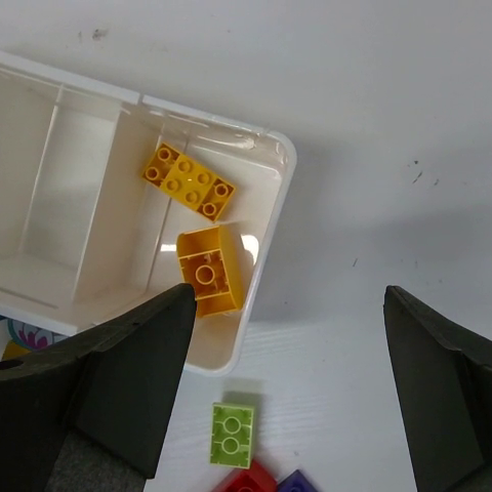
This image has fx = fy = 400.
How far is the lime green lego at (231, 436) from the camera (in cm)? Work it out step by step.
Real span ~ 4.7 cm
Edges: (230, 465), (234, 405)
Apparent span = sqrt((234 - 230)**2 + (465 - 405)**2) = 60 px
Depth = focal length * real span / apparent span = 400 * 4.7 / 60 = 31.3 cm
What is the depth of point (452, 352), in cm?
8.5
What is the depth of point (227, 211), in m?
0.312
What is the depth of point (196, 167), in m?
0.295
